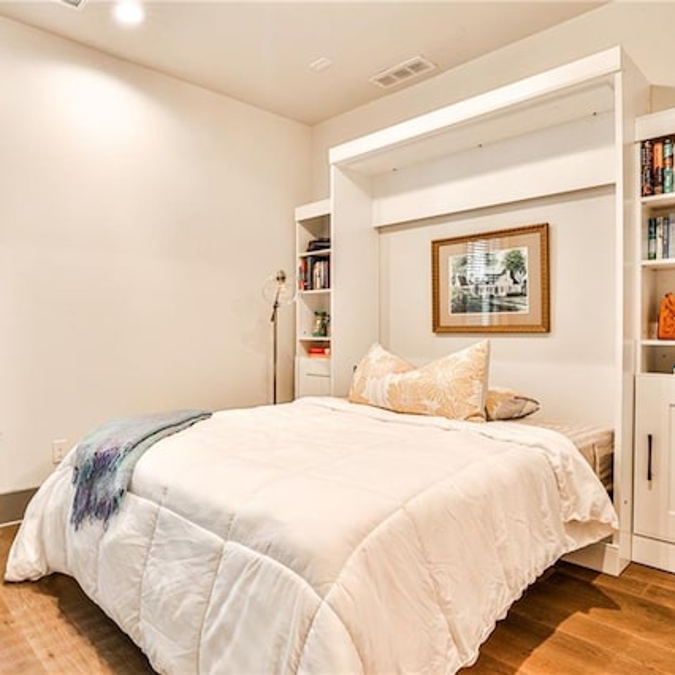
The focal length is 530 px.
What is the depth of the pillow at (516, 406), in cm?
271.2
